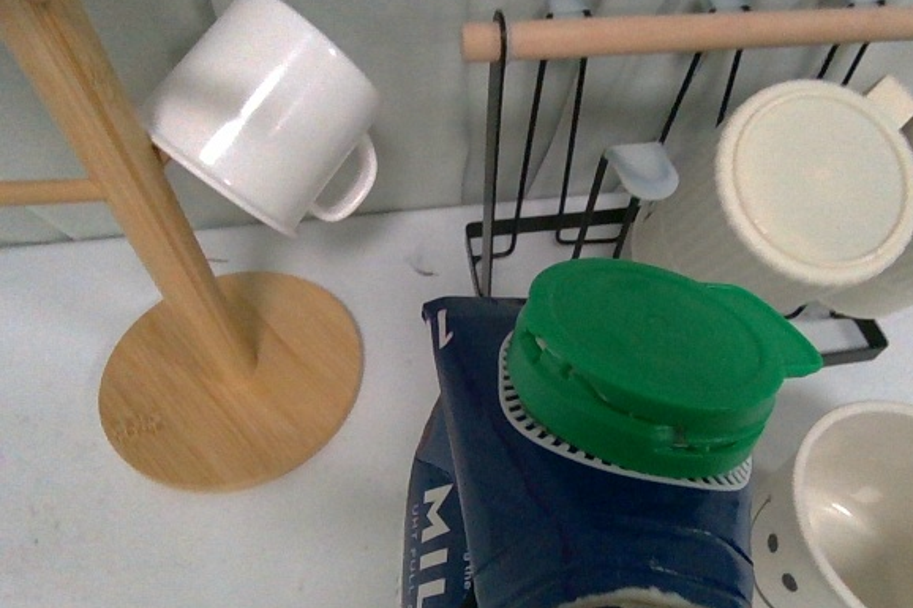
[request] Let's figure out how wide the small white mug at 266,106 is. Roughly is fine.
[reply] 9 cm
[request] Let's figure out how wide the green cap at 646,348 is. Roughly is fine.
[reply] 3 cm
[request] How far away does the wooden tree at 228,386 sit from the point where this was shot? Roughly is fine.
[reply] 31 cm
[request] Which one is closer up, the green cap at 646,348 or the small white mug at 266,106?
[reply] the green cap
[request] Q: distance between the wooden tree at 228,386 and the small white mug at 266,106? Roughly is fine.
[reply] 15 cm
